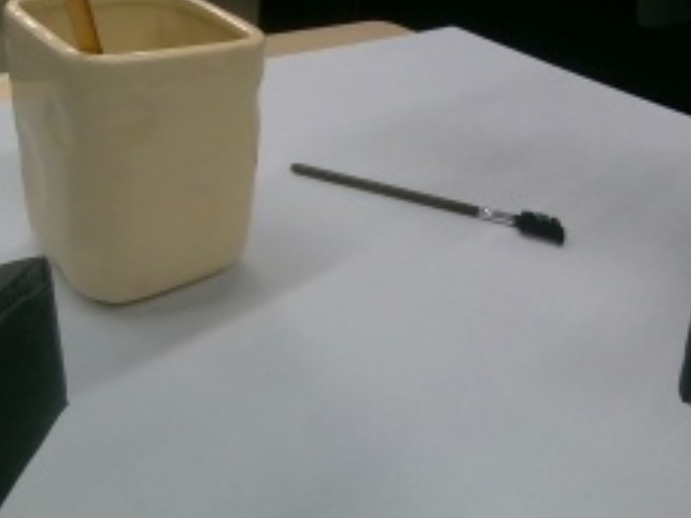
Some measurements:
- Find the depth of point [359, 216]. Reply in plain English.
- 36 centimetres from the camera.
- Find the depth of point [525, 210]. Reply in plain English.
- 40 centimetres from the camera.
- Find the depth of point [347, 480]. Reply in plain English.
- 22 centimetres from the camera.
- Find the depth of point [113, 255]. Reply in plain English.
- 25 centimetres from the camera.
